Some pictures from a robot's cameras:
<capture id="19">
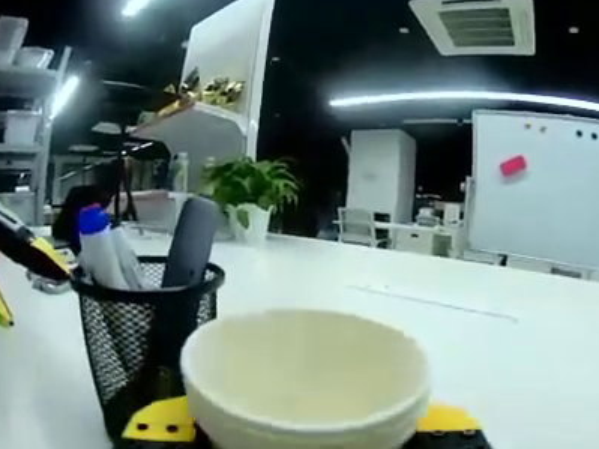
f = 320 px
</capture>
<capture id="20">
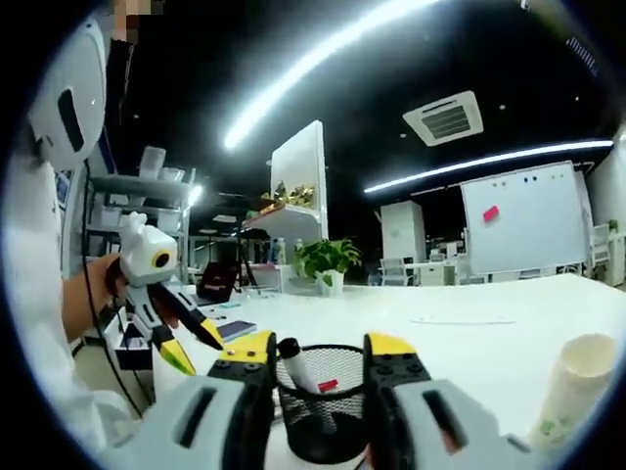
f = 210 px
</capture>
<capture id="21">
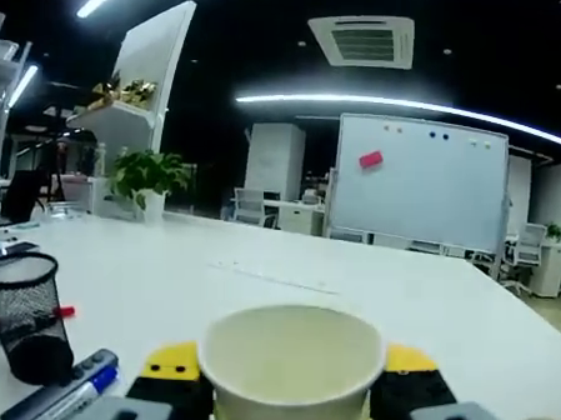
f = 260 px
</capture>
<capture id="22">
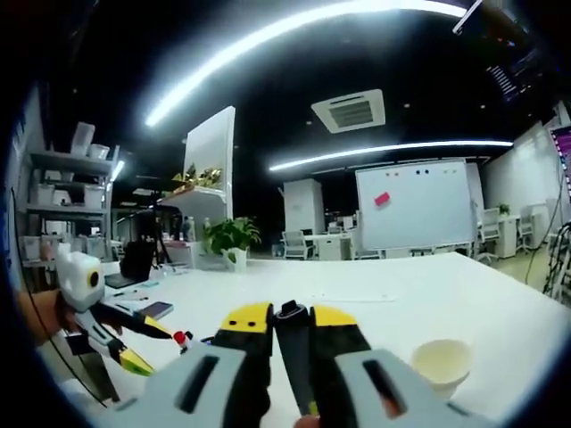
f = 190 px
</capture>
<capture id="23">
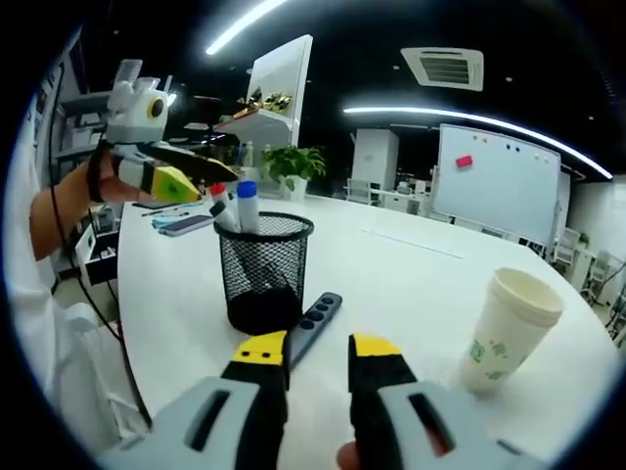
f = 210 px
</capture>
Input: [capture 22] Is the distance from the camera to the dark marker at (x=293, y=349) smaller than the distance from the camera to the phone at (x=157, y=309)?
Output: yes
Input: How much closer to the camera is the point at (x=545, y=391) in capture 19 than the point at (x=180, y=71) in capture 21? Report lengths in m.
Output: 3.320m
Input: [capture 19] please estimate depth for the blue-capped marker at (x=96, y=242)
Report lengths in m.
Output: 0.109m
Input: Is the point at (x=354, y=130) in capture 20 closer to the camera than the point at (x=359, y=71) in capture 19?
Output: yes
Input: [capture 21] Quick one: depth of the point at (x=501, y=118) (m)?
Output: 2.963m
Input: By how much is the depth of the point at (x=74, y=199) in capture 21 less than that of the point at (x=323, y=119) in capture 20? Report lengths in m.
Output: 1.443m
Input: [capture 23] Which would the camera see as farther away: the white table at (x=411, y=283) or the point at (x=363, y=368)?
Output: the white table at (x=411, y=283)
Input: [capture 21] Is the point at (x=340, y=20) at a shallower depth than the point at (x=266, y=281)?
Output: no
